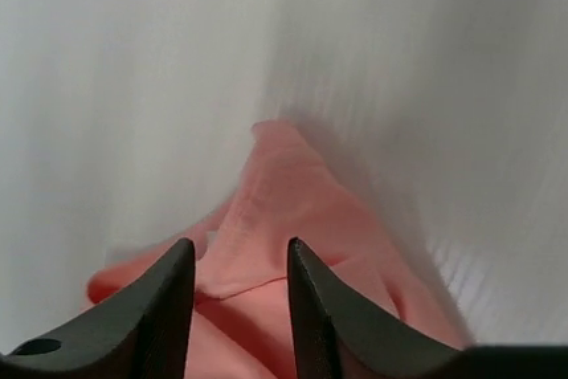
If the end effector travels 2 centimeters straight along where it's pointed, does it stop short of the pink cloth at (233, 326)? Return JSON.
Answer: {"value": false}
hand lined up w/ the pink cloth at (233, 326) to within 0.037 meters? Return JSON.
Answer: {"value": false}
